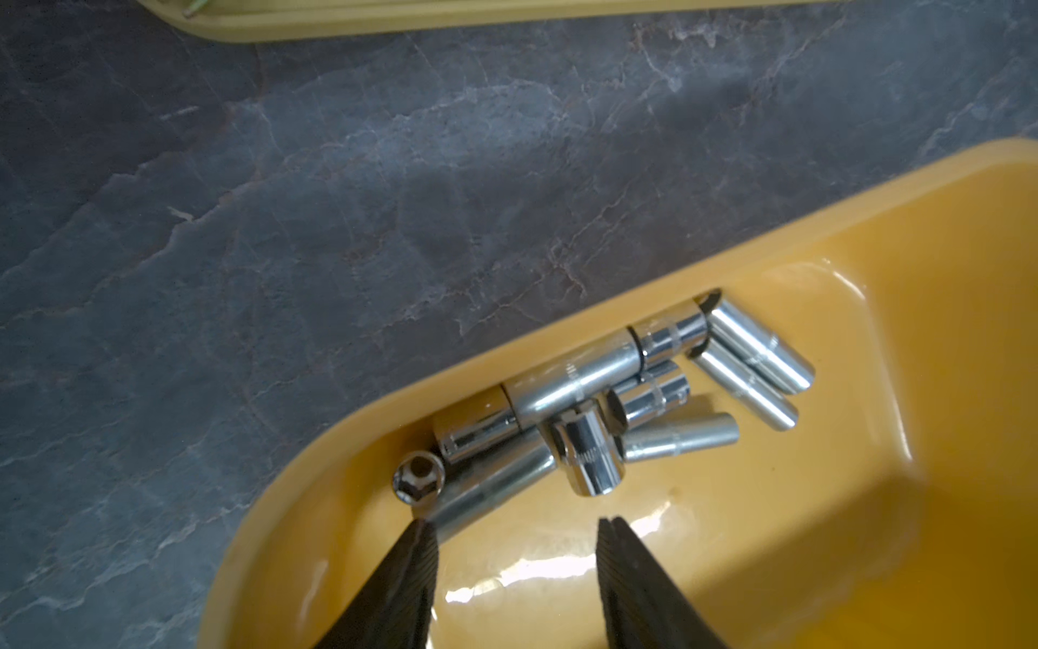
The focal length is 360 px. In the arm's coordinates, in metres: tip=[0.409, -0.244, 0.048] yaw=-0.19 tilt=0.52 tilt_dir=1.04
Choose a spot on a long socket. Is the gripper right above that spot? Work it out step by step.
Long socket: pixel (494, 482)
Spot straight below the gripper: (504, 502)
Offset right in the image ≈ -0.003 m
Offset up in the image ≈ 0.006 m
Image right, in the arm's axes = (cos(yaw), sin(yaw)) = (cos(-0.19), sin(-0.19)) = (0.982, -0.189)
Image up, in the arm's axes = (-sin(yaw), cos(yaw)) = (0.189, 0.982)
Move = offset right × image right + offset up × image up = -0.003 × (0.982, -0.189) + 0.006 × (0.189, 0.982) = (-0.002, 0.006) m
Target = tip + move = (0.409, -0.244) + (-0.002, 0.006) = (0.407, -0.238) m
Length of the move = √((-0.002)² + 0.006²) = 0.006 m
Lined up (within 0.02 m)? 0.006 < 0.02, so yes
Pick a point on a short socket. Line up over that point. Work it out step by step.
Short socket: pixel (590, 454)
Spot straight below the gripper: (504, 502)
Offset right in the image ≈ 0.028 m
Offset up in the image ≈ 0.012 m
Image right, in the arm's axes = (cos(yaw), sin(yaw)) = (cos(-0.19), sin(-0.19)) = (0.982, -0.189)
Image up, in the arm's axes = (-sin(yaw), cos(yaw)) = (0.189, 0.982)
Move = offset right × image right + offset up × image up = 0.028 × (0.982, -0.189) + 0.012 × (0.189, 0.982) = (0.030, 0.006) m
Target = tip + move = (0.409, -0.244) + (0.030, 0.006) = (0.439, -0.238) m
Length of the move = √(0.030² + 0.006²) = 0.031 m
Already lined up (within 0.02 m)? 0.031 ≥ 0.02, so no
